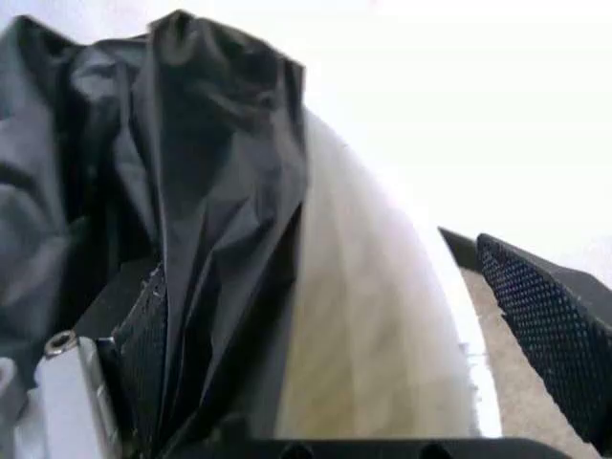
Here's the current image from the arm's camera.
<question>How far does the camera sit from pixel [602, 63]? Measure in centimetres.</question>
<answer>33.5 cm.</answer>
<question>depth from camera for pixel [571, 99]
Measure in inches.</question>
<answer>14.3 in.</answer>
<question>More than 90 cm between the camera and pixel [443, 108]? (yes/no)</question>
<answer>No.</answer>
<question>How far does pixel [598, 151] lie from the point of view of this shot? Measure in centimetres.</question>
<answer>39.2 cm.</answer>
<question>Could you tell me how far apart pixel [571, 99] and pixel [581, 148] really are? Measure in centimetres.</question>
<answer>6.2 cm.</answer>
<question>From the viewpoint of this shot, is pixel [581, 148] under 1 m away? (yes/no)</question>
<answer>Yes.</answer>
